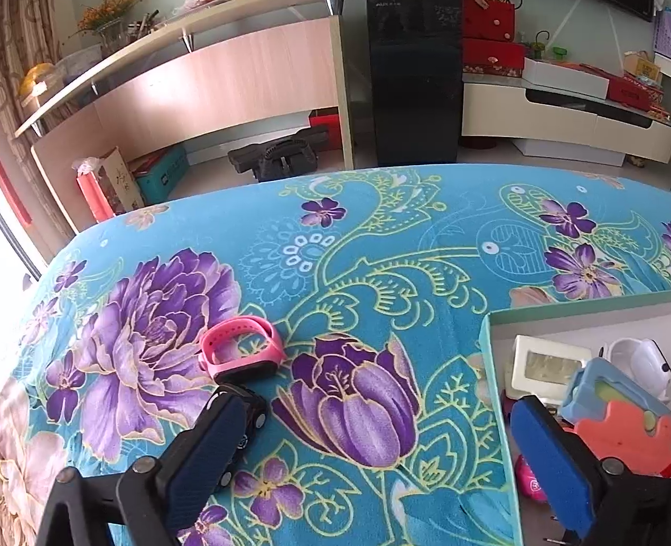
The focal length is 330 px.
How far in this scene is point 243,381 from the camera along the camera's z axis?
0.652 ft

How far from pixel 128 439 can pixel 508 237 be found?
1.146 feet

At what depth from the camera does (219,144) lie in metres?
1.511

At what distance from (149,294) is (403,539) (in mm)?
290

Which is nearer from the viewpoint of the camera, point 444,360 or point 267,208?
point 444,360

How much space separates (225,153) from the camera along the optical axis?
1540mm

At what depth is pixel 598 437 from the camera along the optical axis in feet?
0.297

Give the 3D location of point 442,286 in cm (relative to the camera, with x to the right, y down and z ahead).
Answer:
(8.0, 1.0, 23.3)

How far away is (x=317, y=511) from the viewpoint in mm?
140

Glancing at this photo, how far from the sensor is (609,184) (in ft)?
0.950

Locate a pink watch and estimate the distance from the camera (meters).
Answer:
(240, 346), 0.225 meters

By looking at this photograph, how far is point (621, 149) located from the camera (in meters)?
1.024

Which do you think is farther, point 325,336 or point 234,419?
point 325,336

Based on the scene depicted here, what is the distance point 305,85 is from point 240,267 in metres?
1.162

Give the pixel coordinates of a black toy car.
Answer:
[243,414]

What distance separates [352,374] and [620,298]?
19.9 cm

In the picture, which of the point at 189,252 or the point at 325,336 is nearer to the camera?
the point at 325,336

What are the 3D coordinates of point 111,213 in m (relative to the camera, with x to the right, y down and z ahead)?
(-0.939, -0.265, 1.104)

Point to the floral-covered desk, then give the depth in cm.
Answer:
(370, 246), 26.9 cm

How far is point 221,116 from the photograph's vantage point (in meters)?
1.249
